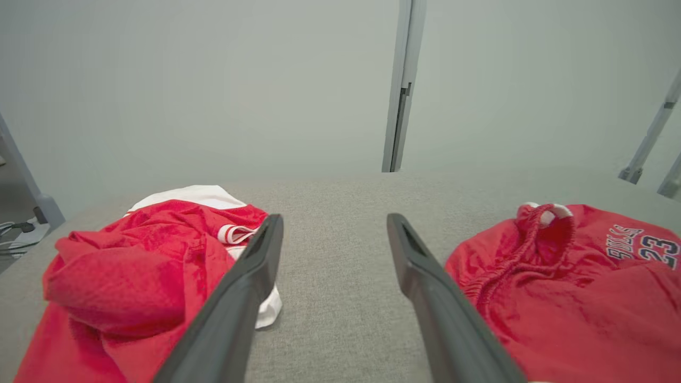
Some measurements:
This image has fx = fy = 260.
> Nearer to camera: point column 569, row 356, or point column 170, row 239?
point column 569, row 356
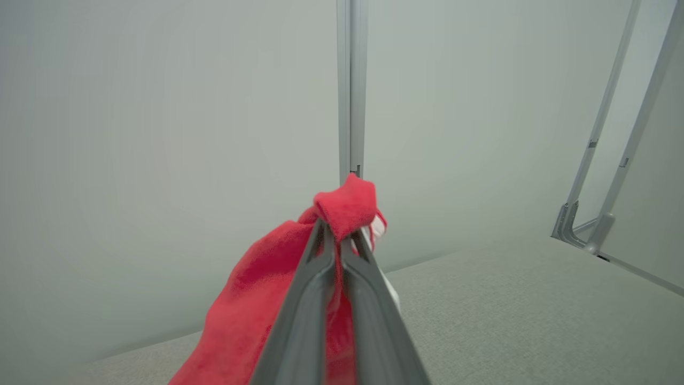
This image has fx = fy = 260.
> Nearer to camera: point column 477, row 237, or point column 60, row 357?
point column 60, row 357
